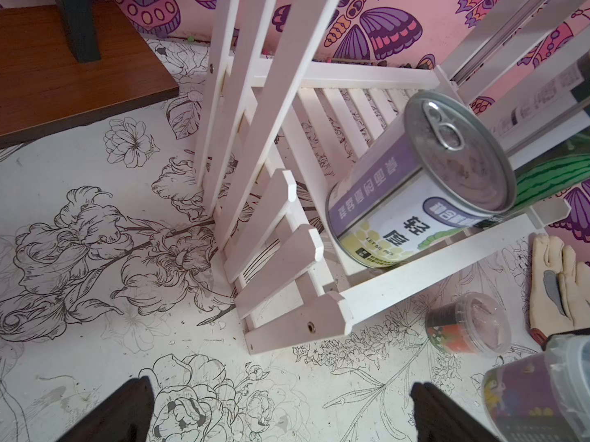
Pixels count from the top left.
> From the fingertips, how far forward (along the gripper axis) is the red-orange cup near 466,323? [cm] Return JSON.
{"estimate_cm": 17.5}
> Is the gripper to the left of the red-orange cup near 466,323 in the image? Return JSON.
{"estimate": true}
